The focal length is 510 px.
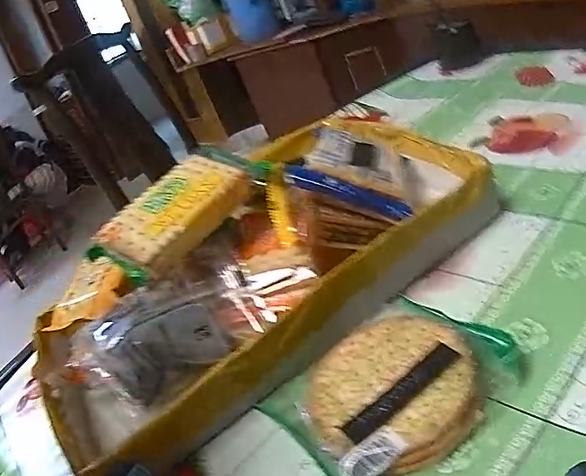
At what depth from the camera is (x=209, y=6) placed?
1942mm

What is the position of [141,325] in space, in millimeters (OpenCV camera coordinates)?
(-75, 41, 239)

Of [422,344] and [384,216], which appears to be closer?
[422,344]

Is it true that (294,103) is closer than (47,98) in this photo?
No

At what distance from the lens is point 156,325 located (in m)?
0.24

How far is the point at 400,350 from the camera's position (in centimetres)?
21.8

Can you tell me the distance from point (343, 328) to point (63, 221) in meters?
3.83

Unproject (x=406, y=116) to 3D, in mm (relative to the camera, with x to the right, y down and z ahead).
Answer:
(114, -128, 512)

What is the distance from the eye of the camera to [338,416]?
0.20 m

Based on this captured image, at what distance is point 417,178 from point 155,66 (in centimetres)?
215.9

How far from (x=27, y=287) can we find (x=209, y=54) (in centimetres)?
197.6

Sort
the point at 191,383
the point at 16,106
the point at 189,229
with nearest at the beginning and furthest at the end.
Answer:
the point at 191,383
the point at 189,229
the point at 16,106

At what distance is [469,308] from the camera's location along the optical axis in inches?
9.78

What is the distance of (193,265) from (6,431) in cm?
20.9

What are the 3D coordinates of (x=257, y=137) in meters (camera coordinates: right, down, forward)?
(-0.149, -0.413, 2.080)

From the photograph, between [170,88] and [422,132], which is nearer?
[422,132]

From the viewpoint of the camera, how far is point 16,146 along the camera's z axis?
316.0cm

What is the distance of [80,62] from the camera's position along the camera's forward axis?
100.5cm

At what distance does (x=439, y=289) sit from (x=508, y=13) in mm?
1177

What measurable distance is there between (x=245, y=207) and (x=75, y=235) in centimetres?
336.3

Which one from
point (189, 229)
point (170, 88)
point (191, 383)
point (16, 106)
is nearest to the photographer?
point (191, 383)

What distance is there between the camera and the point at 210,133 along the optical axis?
2.32 m

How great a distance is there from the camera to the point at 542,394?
0.19 m
